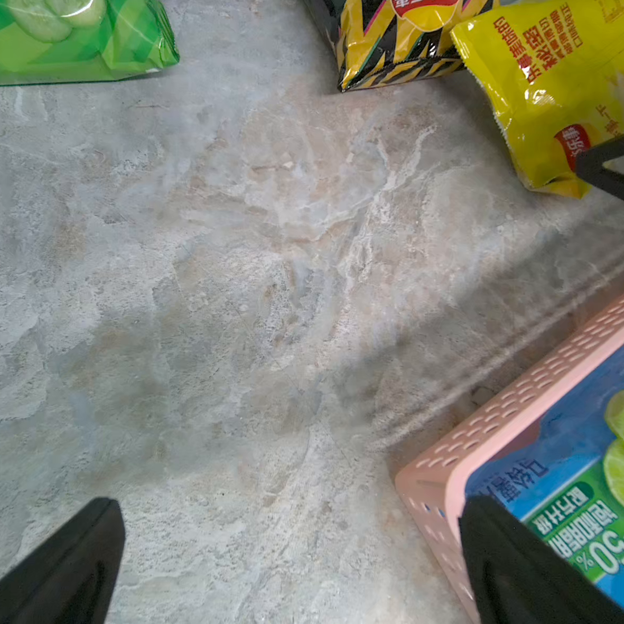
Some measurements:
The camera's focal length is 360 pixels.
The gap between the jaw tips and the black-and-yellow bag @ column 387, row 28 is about 33.7 centimetres.
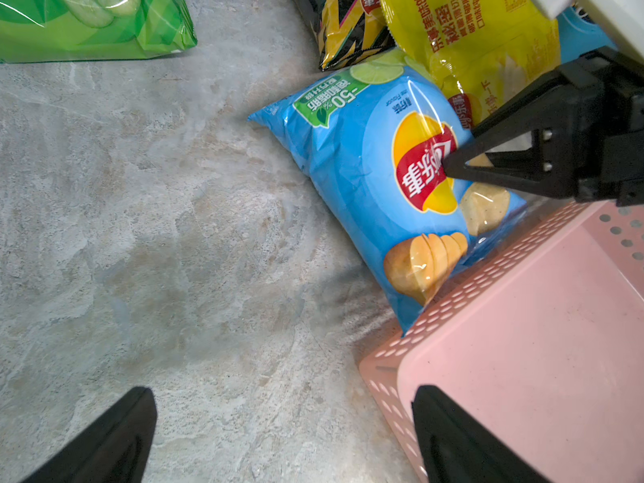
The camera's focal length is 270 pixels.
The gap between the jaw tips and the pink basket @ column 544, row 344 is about 29.2 centimetres.
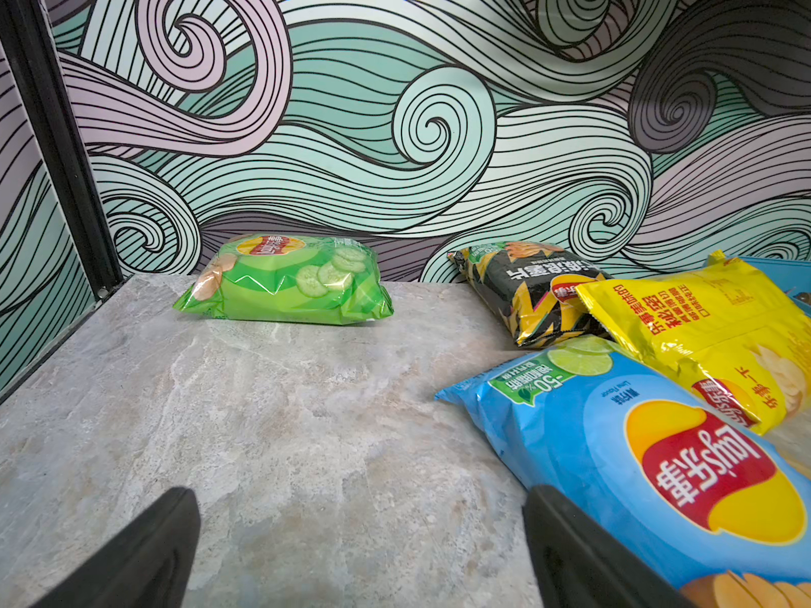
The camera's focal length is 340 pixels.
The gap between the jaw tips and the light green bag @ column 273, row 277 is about 27.5 centimetres.
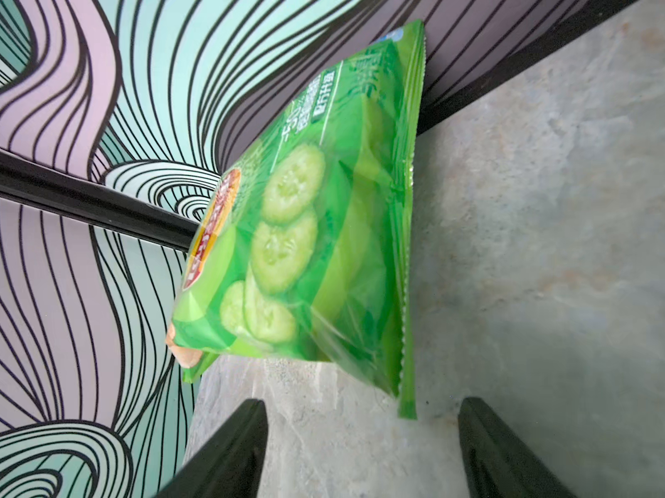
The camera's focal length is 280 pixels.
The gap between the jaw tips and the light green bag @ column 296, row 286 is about 4.6 centimetres.
